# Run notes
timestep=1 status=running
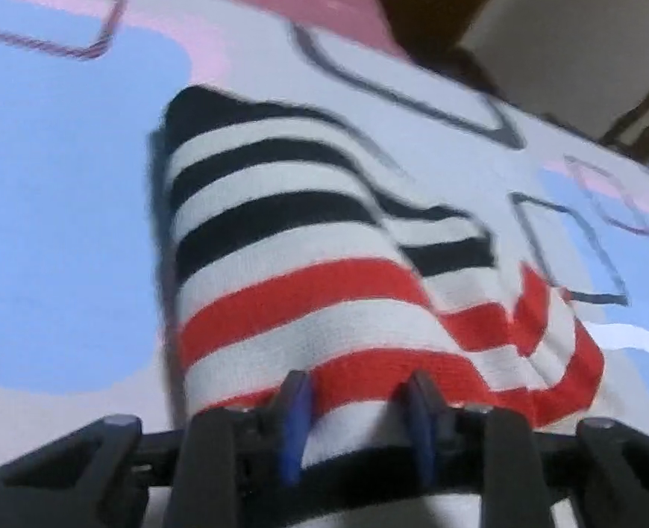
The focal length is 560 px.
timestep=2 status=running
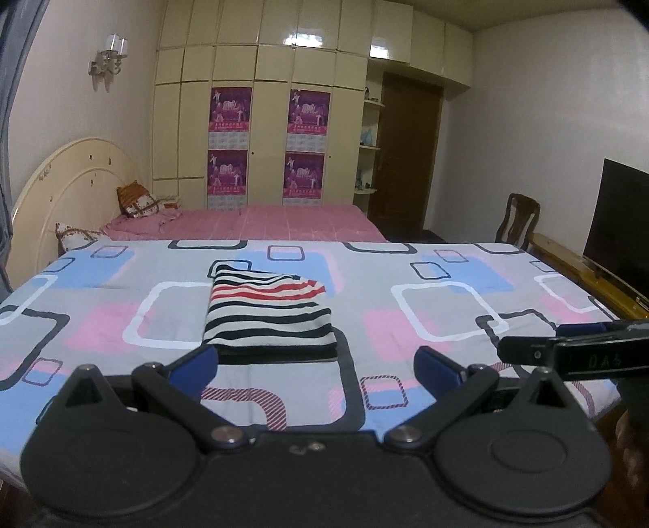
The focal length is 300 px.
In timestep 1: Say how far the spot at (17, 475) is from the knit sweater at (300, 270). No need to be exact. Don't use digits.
one hundred twenty-two millimetres
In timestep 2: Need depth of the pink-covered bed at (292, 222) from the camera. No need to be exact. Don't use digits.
two thousand fifty-seven millimetres
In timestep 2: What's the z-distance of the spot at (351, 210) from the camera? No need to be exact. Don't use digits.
two thousand five hundred thirty-six millimetres
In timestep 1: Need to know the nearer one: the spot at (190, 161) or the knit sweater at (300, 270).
the knit sweater at (300, 270)
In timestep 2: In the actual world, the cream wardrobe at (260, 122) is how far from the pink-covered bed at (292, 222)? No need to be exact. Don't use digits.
one thousand three hundred fifty-eight millimetres
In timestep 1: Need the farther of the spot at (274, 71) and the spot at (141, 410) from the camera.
the spot at (274, 71)
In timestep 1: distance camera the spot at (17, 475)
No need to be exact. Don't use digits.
seventy-six millimetres
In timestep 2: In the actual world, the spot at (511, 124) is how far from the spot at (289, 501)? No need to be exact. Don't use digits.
three thousand three hundred ninety-nine millimetres
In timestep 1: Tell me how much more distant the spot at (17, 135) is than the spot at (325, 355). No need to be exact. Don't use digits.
seventy-seven millimetres
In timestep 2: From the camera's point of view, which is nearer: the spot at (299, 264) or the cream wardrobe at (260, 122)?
the spot at (299, 264)
